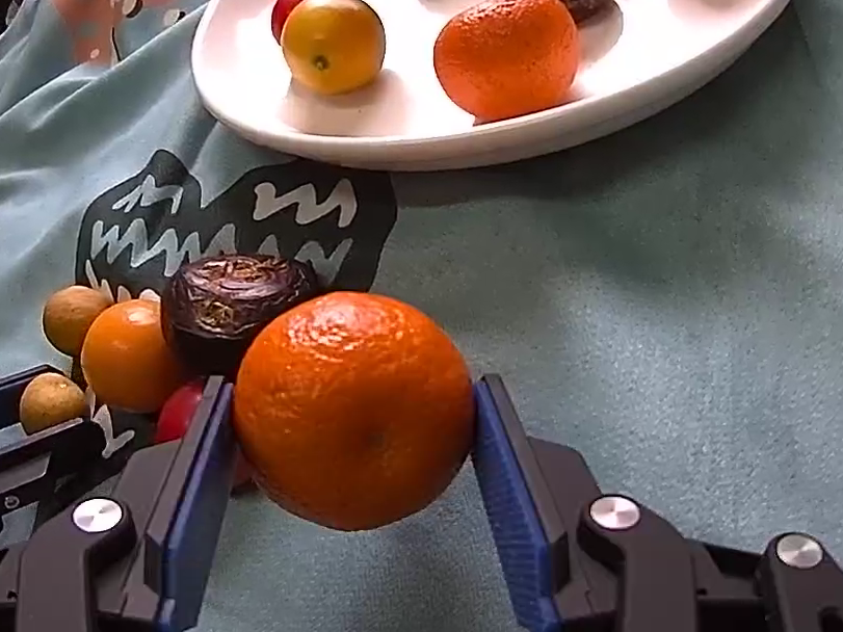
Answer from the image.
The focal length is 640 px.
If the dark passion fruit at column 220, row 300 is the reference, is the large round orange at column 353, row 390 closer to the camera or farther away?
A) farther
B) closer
B)

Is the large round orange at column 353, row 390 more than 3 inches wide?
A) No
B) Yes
A)

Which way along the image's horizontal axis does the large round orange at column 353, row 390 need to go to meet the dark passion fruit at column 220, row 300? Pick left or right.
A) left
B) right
A)

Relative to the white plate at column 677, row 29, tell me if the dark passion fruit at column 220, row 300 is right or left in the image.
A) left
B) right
A)

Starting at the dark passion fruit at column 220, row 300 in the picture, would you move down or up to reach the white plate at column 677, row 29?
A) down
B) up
B)

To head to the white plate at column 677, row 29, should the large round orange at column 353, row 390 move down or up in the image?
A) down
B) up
B)

